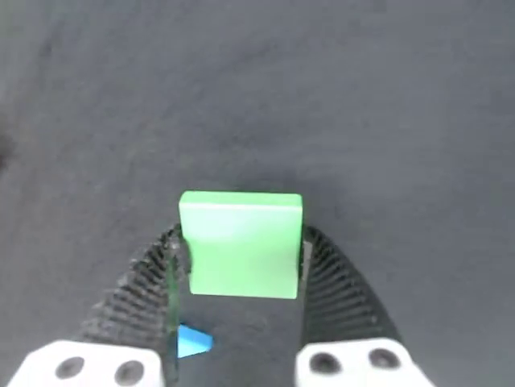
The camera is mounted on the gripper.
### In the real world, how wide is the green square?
3.8 centimeters

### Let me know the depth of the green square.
12.1 centimeters

